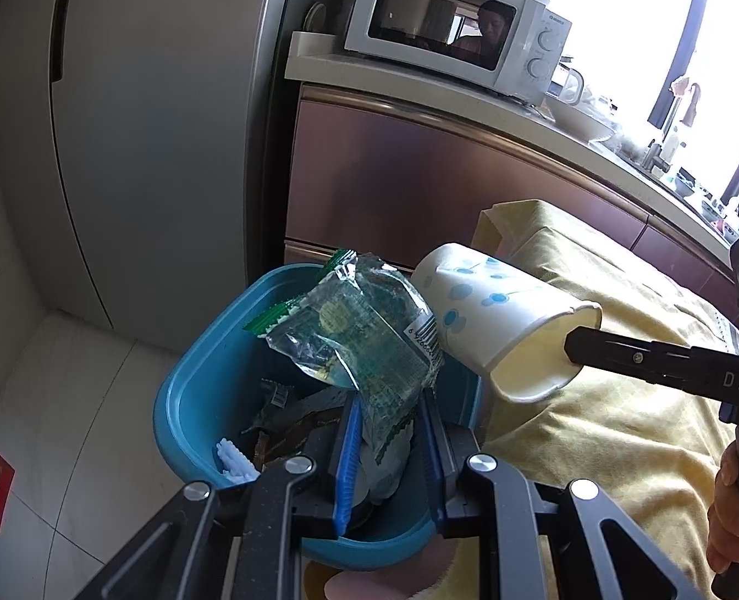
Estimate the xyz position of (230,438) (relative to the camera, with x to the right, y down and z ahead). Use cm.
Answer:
(-13.1, 12.7, 27.7)

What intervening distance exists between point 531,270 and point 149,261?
73.7 centimetres

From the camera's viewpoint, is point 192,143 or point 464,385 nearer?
point 464,385

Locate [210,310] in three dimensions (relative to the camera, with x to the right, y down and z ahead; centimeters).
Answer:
(-36.9, 2.0, 72.4)

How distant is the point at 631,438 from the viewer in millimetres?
151

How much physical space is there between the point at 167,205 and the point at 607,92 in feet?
4.483

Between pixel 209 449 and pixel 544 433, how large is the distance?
0.785ft

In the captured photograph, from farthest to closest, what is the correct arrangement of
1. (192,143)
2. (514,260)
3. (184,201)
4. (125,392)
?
(125,392) > (184,201) > (192,143) > (514,260)

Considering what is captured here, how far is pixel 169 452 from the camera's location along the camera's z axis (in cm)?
15.1

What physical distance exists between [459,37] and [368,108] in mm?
298

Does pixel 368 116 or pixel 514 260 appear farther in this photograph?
pixel 368 116

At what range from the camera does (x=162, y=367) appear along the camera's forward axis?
863mm

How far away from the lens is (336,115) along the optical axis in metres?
0.502

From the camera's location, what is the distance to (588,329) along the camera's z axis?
0.449 ft

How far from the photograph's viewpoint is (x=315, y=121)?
51.2cm

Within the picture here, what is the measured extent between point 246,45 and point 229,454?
49.5 centimetres

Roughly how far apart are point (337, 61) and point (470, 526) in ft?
1.929

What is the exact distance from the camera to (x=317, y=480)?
7.7 centimetres

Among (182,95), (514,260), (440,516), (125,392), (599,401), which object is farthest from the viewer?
(125,392)

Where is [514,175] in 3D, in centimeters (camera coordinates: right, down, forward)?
(25.0, -22.2, 52.6)

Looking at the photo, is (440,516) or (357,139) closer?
(440,516)

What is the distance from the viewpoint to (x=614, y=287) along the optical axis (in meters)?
0.280

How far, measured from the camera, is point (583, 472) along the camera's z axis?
13.3 cm
